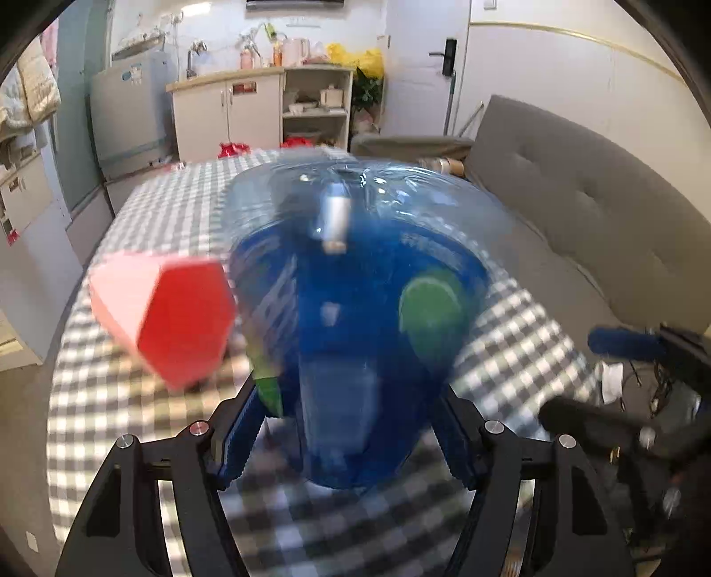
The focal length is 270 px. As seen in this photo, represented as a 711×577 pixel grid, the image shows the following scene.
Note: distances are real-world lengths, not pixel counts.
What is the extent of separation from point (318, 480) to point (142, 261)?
0.131 meters

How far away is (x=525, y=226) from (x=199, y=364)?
40.37 inches

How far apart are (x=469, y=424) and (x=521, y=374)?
0.106 m

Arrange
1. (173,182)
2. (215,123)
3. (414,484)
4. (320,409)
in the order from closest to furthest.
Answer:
(320,409) → (414,484) → (173,182) → (215,123)

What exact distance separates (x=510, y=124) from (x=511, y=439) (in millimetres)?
1150

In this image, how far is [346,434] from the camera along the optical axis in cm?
7.3

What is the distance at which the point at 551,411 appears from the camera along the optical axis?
2.93 inches

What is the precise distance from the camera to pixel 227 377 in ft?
0.448

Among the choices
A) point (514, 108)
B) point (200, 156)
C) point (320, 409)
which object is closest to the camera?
point (320, 409)

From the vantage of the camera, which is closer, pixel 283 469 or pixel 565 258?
pixel 283 469

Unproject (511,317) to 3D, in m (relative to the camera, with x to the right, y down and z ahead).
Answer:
(0.126, 0.010, 0.179)

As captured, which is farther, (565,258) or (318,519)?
(565,258)

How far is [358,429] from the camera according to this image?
7.2cm

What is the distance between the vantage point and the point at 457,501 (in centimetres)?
9.5

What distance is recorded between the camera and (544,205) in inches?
27.48

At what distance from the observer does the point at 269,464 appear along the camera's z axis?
0.346 ft

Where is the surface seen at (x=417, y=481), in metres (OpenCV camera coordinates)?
(0.033, 0.082, 0.103)

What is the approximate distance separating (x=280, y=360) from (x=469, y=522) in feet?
0.205

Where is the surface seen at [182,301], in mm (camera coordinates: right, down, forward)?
(-73, -1, 108)

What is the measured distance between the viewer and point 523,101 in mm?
708

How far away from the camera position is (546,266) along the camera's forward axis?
621mm

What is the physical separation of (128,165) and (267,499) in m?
1.968

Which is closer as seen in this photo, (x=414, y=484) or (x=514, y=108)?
(x=414, y=484)
